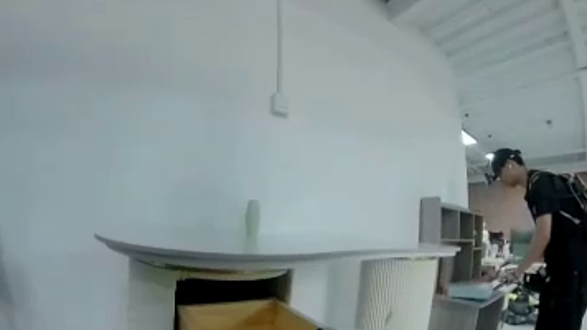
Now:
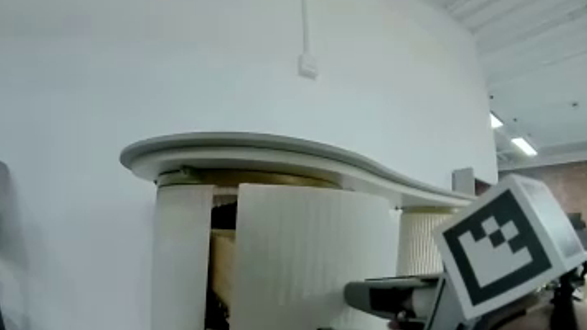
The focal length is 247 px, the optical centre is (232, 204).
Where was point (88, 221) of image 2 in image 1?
[68, 262]
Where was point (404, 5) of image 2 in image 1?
[382, 31]
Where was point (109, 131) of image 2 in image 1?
[86, 174]
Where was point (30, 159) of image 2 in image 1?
[10, 200]
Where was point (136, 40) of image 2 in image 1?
[111, 80]
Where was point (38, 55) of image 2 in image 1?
[15, 93]
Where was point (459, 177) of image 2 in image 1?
[426, 205]
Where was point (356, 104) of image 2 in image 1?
[327, 140]
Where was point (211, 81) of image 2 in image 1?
[185, 123]
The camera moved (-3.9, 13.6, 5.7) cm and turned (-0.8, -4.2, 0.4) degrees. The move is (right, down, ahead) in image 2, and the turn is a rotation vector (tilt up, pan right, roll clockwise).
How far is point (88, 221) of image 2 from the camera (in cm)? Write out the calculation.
Same point in image 1: (68, 262)
Lens distortion: too large to triangulate
Depth ≈ 74.9 cm
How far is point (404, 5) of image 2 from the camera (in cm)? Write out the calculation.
Same point in image 1: (382, 31)
Lens distortion: too large to triangulate
Depth ≈ 123.4 cm
